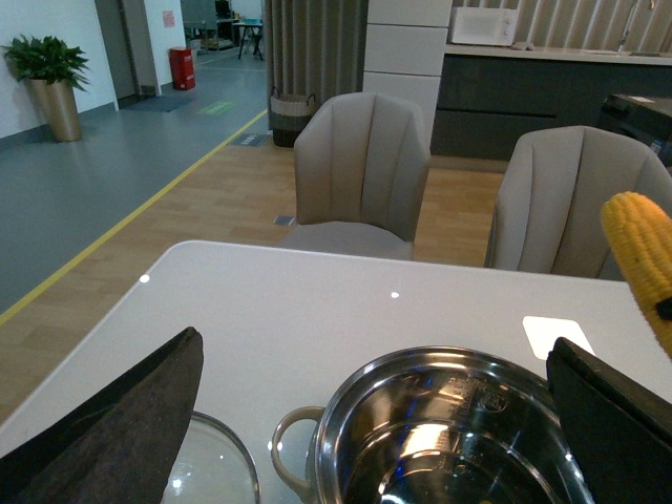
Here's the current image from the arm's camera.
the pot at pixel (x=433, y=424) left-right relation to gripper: right
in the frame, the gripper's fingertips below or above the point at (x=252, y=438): above
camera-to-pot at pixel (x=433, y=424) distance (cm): 40.2
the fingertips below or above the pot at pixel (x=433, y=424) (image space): above
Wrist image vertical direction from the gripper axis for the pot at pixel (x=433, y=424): down
